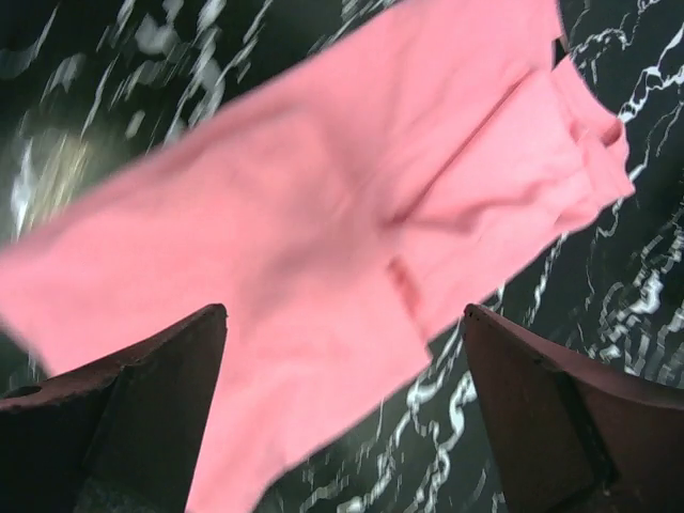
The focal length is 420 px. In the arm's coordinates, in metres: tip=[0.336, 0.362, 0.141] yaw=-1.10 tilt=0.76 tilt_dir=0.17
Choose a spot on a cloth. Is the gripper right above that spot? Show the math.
Cloth: at (359, 198)
Going straight down, the gripper lands at: (295, 267)
Offset right in the image: about 0.044 m
Offset up in the image: about 0.040 m
Image right, in the arm's axes = (cos(yaw), sin(yaw)) = (cos(-1.10), sin(-1.10)) = (0.454, -0.891)
Image up, in the arm's axes = (-sin(yaw), cos(yaw)) = (0.891, 0.454)
Move = offset right * image right + offset up * image up = 0.044 * (0.454, -0.891) + 0.040 * (0.891, 0.454) = (0.056, -0.021) m
New position = tip + move = (0.336, 0.362) + (0.056, -0.021) = (0.392, 0.341) m
Distance to move = sqrt(0.056^2 + (-0.021)^2) = 0.060 m
Lined up (within 0.02 m)? 0.060 >= 0.02, so no
